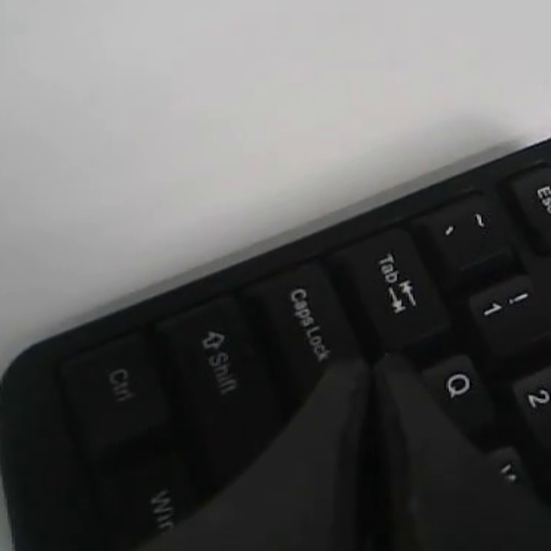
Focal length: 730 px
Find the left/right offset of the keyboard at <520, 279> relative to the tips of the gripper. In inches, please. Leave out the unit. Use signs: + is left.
-1.2

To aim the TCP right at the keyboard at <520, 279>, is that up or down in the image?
up

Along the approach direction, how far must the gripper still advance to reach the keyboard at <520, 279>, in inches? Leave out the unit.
1.4

